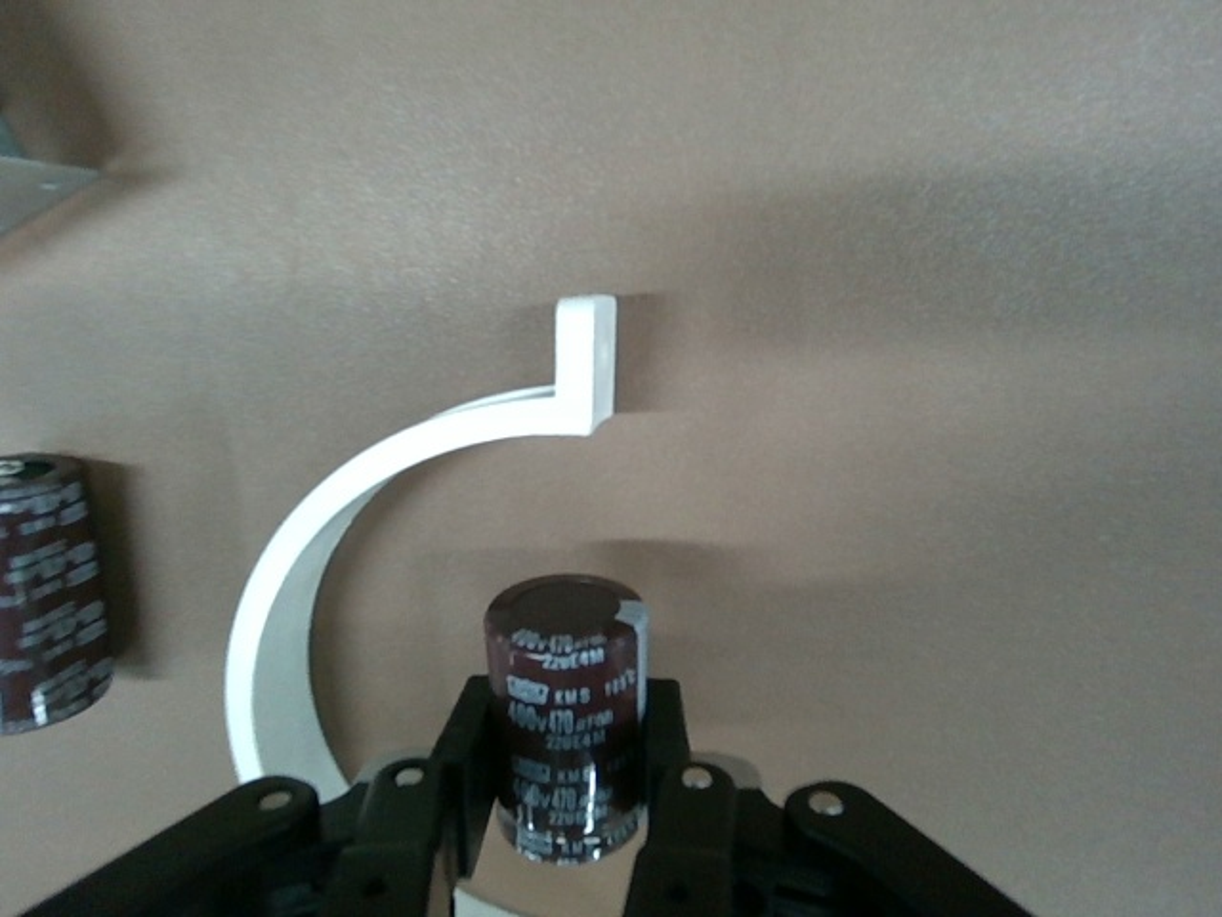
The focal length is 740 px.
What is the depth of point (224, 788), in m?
0.207
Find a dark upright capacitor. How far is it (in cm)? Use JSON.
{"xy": [566, 719], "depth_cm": 12.8}
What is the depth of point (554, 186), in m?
0.150
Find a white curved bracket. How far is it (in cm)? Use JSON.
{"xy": [283, 640], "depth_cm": 17.2}
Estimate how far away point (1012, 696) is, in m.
0.170
